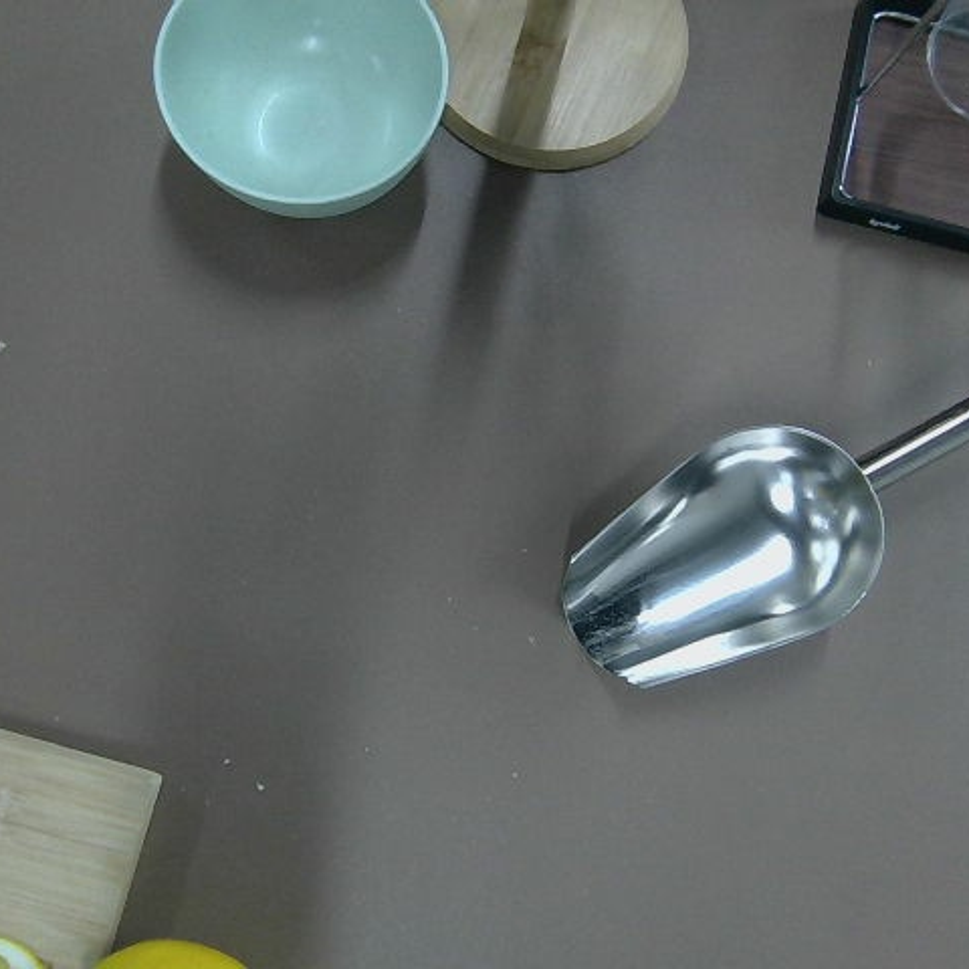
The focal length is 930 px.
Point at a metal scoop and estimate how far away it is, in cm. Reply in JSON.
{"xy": [751, 550], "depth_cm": 43.8}
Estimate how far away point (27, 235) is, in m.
0.469
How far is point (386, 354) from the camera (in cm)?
47.0
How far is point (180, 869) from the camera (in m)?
0.424
